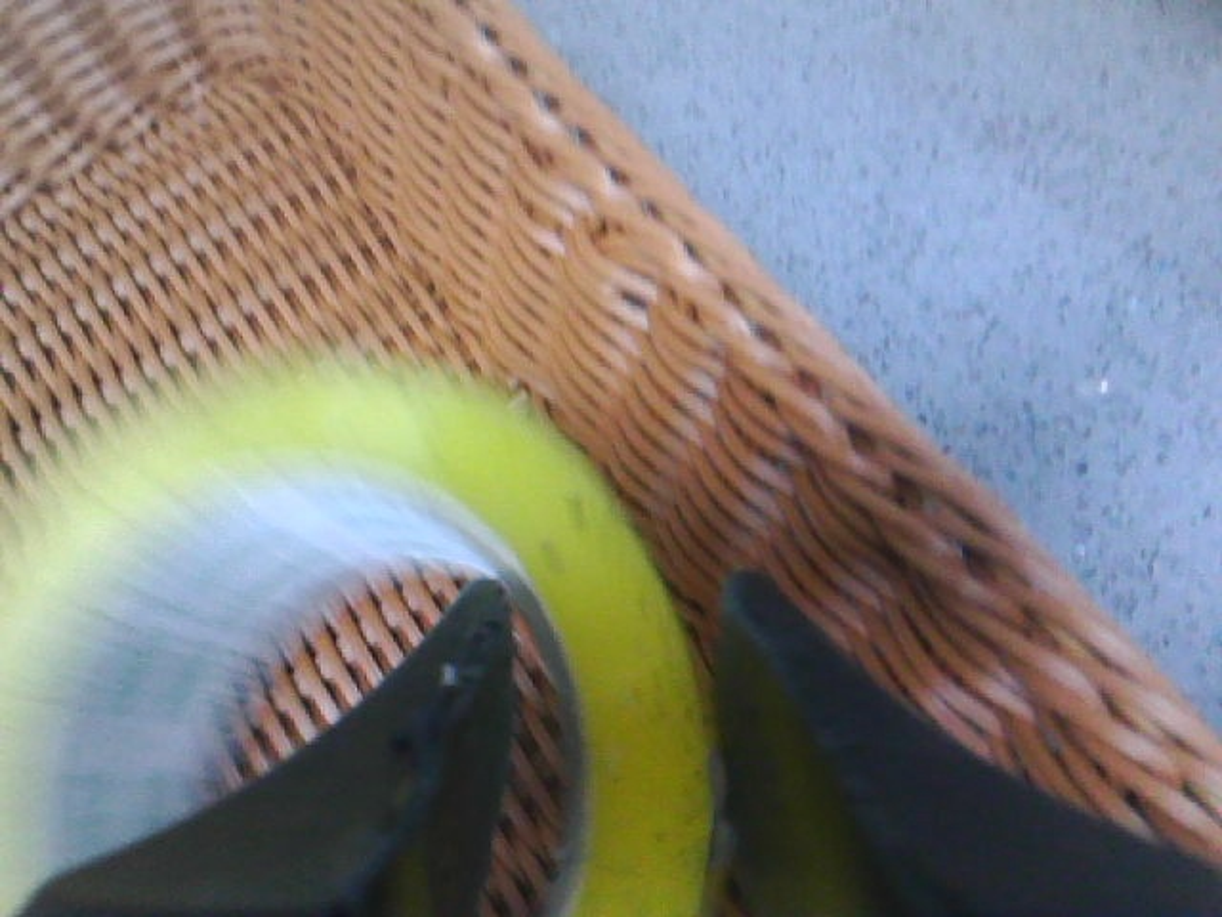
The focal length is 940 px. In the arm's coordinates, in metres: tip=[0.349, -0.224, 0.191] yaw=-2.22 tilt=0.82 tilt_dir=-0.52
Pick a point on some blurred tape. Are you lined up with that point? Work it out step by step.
Blurred tape: pixel (592, 547)
Spot straight below the gripper: (614, 696)
Offset right in the image ~ -0.003 m
Offset up in the image ~ 0.020 m
Image right, in the arm's axes = (cos(yaw), sin(yaw)) = (cos(-2.22), sin(-2.22)) = (-0.605, -0.797)
Image up, in the arm's axes = (-sin(yaw), cos(yaw)) = (0.797, -0.605)
Move = offset right * image right + offset up * image up = -0.003 * (-0.605, -0.797) + 0.020 * (0.797, -0.605) = (0.018, -0.010) m
Goal = tip + move = (0.349, -0.224) + (0.018, -0.010) = (0.367, -0.234) m
Length of the move = sqrt(0.018**2 + (-0.010)**2) = 0.021 m
Lined up (within 0.02 m)? 0.021 >= 0.02, so no
